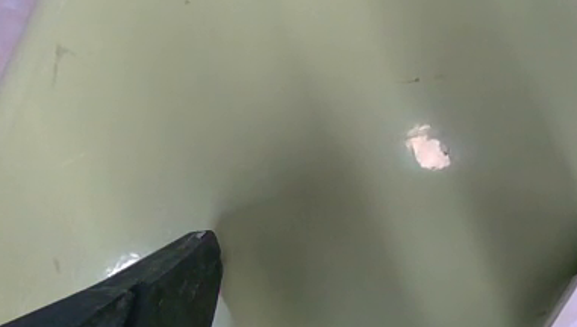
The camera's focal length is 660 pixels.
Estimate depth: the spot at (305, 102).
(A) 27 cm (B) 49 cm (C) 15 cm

(C)

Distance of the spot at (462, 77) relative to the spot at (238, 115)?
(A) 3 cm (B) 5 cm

(B)

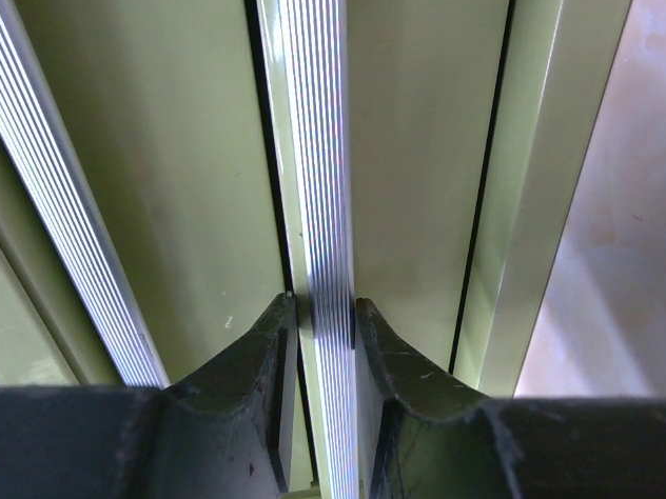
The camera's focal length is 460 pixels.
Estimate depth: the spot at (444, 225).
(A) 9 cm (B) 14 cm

(B)

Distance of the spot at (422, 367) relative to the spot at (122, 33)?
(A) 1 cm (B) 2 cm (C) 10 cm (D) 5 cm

(C)

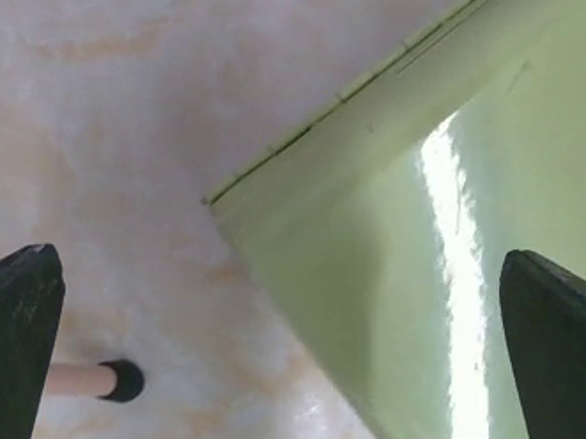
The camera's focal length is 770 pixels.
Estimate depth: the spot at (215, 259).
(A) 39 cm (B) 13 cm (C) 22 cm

(A)

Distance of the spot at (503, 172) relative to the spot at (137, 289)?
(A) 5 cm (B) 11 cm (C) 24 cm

(C)

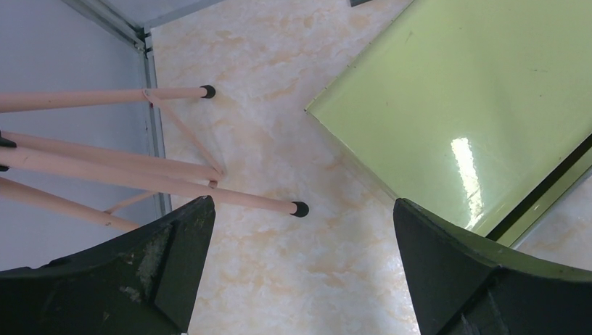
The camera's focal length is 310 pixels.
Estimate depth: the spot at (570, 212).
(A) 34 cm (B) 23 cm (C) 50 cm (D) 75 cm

(A)

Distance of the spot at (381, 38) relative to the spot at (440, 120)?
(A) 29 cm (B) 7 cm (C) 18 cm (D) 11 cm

(B)

